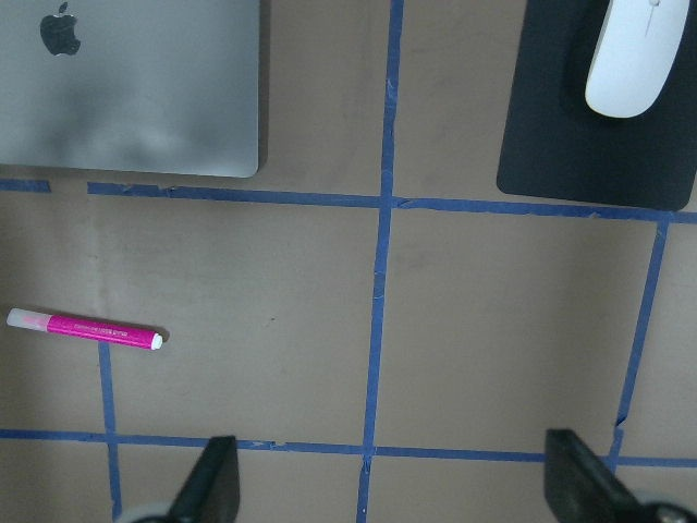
Figure out the three-component gripper-frame offset to the mouse at (x=643, y=32). No need to be exact.
Go 207 mm right, 210 mm up and 236 mm forward.
My fingers vs the silver-grey notebook at (x=114, y=84): how far apart, left to right? No need to be exact.
Approximately 197 mm left.
How far into the scene is the silver-grey notebook at (x=114, y=84), counting from the camera? No need to be exact.
That's 392 mm.
